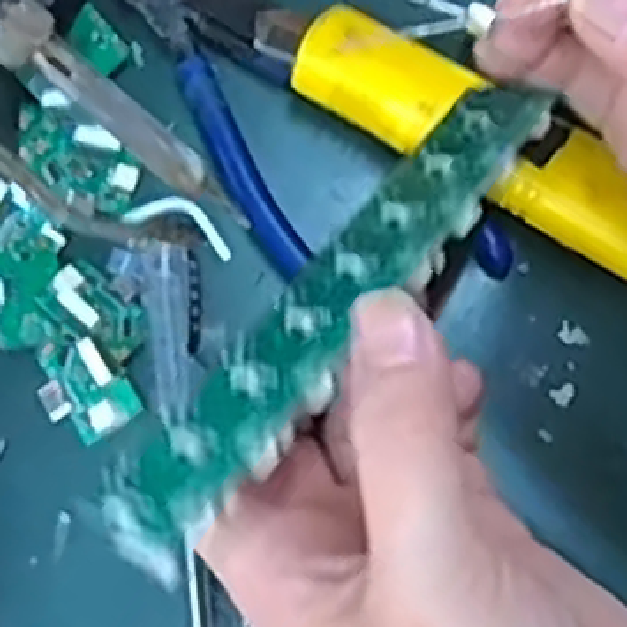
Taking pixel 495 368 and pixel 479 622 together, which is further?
pixel 495 368

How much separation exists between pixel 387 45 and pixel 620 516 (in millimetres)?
143

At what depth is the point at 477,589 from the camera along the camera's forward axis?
0.229 m

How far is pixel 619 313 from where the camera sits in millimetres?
342

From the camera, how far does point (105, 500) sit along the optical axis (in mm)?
328

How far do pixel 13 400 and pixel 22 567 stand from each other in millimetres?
44

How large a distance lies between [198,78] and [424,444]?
0.157 metres

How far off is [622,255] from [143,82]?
0.149 m

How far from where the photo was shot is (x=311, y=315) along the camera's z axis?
0.270 m

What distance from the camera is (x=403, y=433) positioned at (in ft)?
0.761

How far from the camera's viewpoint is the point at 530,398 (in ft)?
1.100

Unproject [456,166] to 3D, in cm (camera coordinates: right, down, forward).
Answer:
(3.6, -3.7, 29.7)

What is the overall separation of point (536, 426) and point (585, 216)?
59 mm

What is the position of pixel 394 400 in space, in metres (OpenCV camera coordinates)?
(0.016, 0.016, 0.235)

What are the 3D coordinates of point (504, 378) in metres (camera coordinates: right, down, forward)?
(0.053, 0.017, 0.336)

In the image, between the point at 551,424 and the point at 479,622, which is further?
the point at 551,424

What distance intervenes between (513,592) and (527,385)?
0.358 feet

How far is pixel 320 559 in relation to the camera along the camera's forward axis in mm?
264

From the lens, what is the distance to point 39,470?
33.2cm

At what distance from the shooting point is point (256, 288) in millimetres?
341
